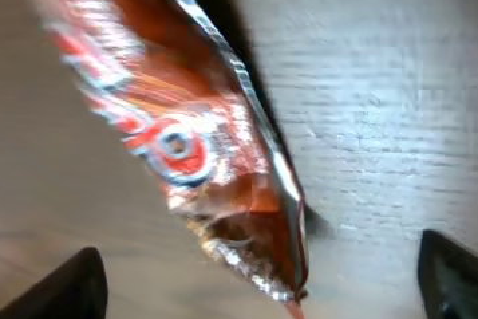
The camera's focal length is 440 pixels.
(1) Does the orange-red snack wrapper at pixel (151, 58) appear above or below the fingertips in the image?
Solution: Above.
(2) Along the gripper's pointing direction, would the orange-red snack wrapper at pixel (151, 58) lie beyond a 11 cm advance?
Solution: No.
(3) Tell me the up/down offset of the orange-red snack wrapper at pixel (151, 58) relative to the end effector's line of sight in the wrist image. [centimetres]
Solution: up: 3.5
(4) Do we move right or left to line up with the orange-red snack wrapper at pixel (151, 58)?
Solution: left
